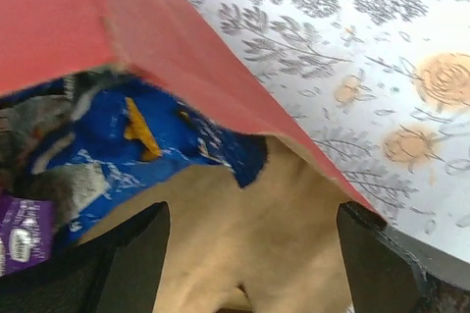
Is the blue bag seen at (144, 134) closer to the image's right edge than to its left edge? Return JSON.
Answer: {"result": "no"}
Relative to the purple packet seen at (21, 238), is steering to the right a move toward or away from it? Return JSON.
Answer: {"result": "away from"}
